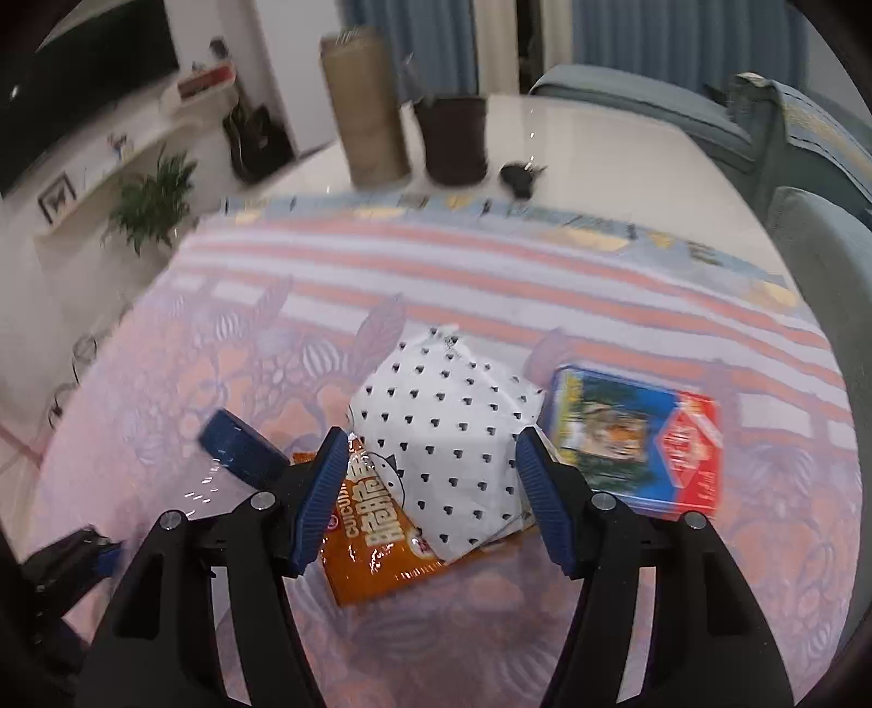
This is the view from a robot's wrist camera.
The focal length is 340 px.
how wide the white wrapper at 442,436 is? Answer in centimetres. 7.7 cm.
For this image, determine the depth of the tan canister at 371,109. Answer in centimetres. 25.7 cm.
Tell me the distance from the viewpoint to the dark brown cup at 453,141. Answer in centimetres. 27.5 cm.
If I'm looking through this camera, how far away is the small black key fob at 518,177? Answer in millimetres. 297 mm.
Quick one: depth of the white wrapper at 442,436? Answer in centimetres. 13.1 cm.
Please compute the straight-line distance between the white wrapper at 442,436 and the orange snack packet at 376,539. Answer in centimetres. 5.1 cm.
